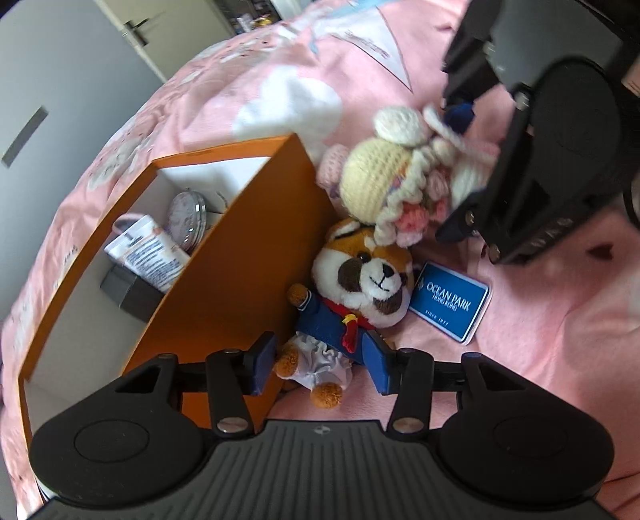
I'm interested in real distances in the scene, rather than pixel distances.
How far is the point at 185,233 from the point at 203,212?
0.092 feet

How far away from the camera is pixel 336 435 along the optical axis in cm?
5.8

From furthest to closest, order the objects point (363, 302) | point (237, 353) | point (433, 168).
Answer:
point (363, 302)
point (433, 168)
point (237, 353)

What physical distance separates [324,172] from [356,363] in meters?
0.121

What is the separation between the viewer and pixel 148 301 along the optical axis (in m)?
0.244

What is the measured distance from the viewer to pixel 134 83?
1.456m

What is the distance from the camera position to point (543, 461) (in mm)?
38

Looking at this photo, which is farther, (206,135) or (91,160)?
(91,160)

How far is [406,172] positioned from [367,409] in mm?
133

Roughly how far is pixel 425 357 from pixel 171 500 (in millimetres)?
88

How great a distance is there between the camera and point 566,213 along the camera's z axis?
0.212 ft

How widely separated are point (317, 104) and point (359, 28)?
0.071m

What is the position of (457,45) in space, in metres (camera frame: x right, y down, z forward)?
(0.068, -0.111, 0.107)

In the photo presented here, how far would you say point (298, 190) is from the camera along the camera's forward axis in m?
0.181

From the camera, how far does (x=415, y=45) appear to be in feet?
0.532

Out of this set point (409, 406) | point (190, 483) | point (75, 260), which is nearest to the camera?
point (190, 483)

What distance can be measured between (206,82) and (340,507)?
0.412 m

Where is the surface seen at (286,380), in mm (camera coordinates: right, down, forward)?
(-24, 78, 193)

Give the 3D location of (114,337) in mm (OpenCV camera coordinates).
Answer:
(-231, 78, 266)

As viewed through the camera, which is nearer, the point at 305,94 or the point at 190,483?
the point at 190,483

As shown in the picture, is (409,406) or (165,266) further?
(165,266)

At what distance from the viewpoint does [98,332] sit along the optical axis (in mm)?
252

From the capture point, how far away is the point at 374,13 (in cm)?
16.2
